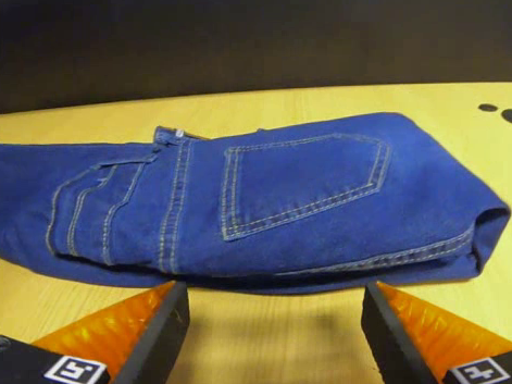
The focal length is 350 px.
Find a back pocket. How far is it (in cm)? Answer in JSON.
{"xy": [290, 180], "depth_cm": 26.5}
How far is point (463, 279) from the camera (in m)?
0.189
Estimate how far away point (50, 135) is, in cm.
43.4
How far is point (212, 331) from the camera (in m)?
0.178
